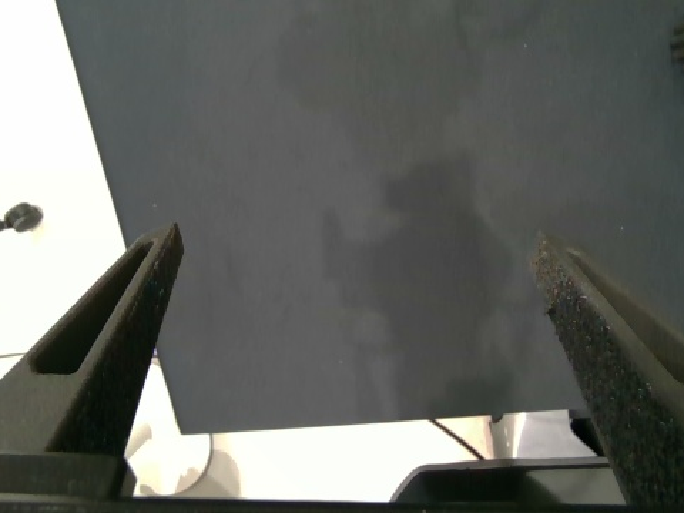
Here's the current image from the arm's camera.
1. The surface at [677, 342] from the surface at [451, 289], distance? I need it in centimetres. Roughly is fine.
25 centimeters.
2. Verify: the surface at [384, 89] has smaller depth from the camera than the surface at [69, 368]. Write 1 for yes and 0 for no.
0
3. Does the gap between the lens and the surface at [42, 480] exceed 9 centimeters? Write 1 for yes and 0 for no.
0
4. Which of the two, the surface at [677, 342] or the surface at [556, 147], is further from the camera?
The surface at [556, 147].
